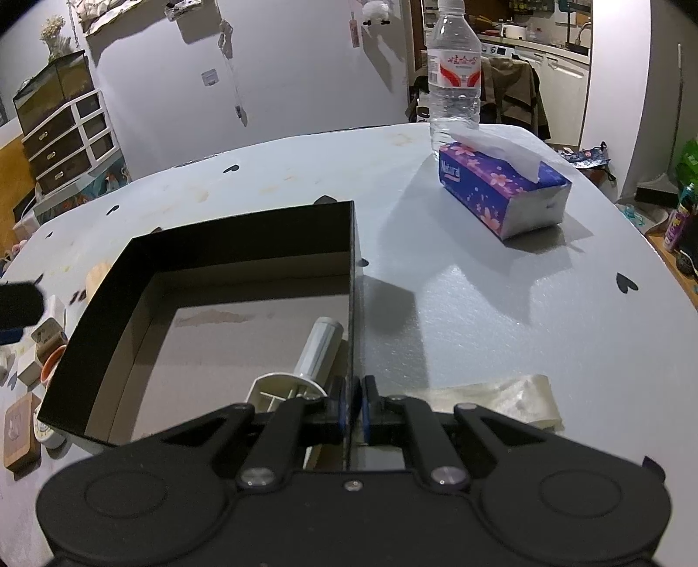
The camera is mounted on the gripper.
depth at the spot at pixel (x=345, y=157):
43.1 cm
depth at the spot at pixel (x=454, y=56):
28.2 cm
depth at the spot at pixel (x=148, y=60):
72.6 cm
depth at the spot at pixel (x=478, y=387):
18.4 cm
depth at the spot at pixel (x=552, y=456):
5.2 cm
depth at the spot at pixel (x=333, y=259):
24.9 cm
depth reading for the spot at pixel (x=122, y=321):
21.4 cm
point-to-point distance the spot at pixel (x=122, y=321)–the spot at pixel (x=552, y=456):
28.0 cm
